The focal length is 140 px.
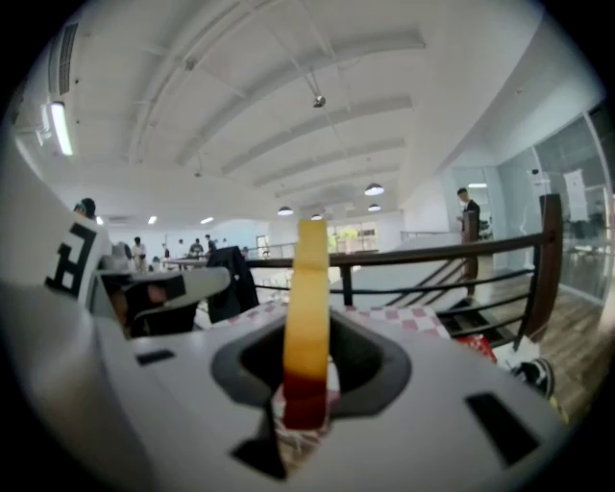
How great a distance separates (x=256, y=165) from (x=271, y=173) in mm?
731

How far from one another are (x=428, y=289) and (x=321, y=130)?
3556 millimetres

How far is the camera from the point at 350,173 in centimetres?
475.2

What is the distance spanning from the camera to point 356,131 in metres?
2.81

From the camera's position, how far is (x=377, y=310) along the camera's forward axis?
0.63 meters

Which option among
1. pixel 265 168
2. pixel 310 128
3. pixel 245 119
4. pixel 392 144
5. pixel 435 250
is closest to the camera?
pixel 435 250

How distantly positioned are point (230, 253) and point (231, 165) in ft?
13.32

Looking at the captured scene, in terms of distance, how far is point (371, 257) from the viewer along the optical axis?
73.1 centimetres

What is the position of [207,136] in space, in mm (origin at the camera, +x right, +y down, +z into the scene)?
(-2105, -2135, 2159)

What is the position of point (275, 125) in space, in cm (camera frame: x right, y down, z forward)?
(-76.9, -250.4, 255.2)

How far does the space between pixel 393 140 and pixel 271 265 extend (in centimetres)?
434.5

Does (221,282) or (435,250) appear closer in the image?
(221,282)

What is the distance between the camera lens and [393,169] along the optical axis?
4.19 meters

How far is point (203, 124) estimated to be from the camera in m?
1.93

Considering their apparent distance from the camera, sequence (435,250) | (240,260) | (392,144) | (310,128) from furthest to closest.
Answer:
(392,144) → (310,128) → (240,260) → (435,250)

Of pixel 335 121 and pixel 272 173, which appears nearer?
pixel 335 121

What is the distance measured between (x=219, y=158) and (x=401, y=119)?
4566 mm

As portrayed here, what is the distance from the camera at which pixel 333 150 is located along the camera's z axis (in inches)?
143.96

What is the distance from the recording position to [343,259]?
2.590 feet

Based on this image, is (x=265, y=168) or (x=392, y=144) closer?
(x=392, y=144)

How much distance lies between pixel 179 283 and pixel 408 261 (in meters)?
0.83

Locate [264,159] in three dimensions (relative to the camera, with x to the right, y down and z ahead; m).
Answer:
(-1.332, -2.364, 3.714)

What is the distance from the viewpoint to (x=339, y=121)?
242.1 cm
